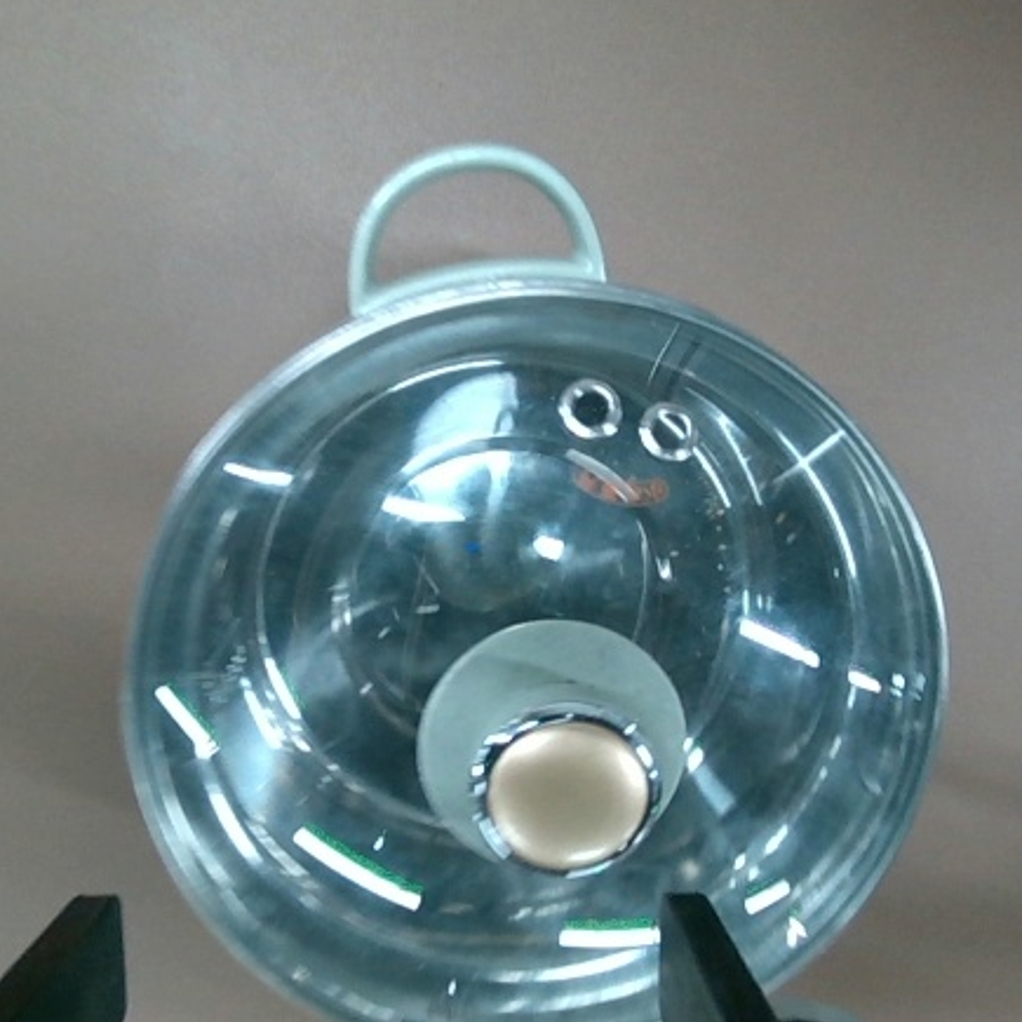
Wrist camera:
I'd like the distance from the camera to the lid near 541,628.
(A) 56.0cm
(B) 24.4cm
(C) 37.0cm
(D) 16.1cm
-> (B) 24.4cm
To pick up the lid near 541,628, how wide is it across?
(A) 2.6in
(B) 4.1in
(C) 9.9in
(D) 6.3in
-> (C) 9.9in
